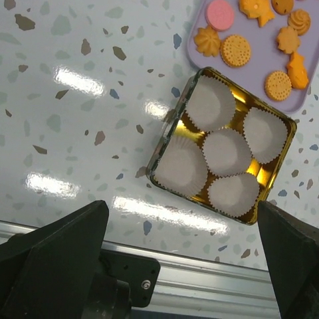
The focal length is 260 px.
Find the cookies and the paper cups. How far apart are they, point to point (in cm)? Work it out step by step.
Cookies: pixel (235, 48), depth ≈ 38.9 cm
Paper cups: pixel (226, 151), depth ≈ 37.9 cm
Difference in the image plane ≈ 15.7 cm
Depth difference = 38.9 - 37.9 = 1.0 cm
Total distance = √(difference in the image plane² + depth difference²) = √(15.7² + 1.0²) = 15.7 cm
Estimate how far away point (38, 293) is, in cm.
8.1
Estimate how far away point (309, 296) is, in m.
0.082
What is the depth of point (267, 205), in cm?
13.0
